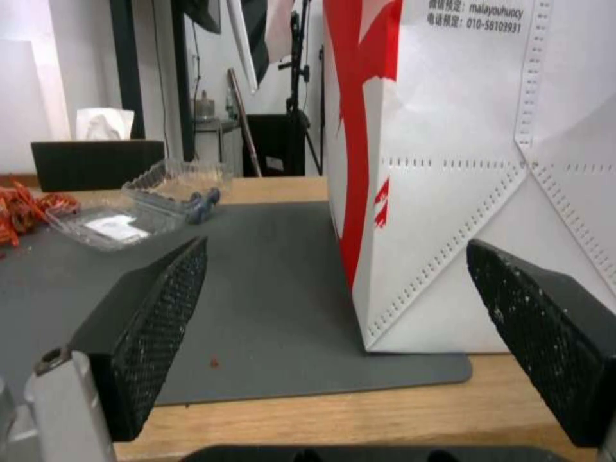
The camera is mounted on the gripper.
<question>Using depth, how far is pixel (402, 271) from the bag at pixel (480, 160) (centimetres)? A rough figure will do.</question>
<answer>~6 centimetres.</answer>
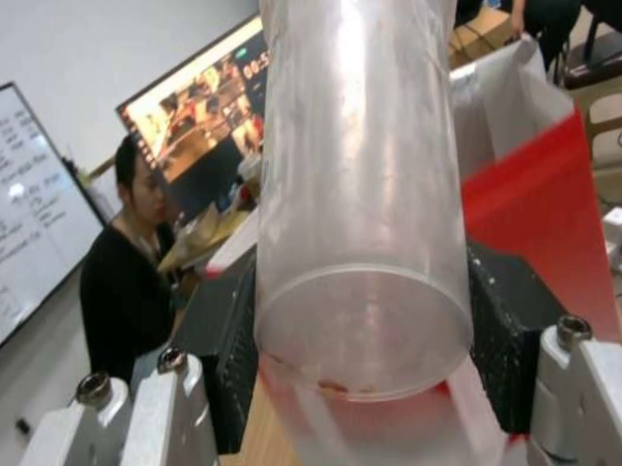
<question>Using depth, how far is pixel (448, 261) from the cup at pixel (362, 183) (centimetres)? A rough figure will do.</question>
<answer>~3 centimetres.</answer>
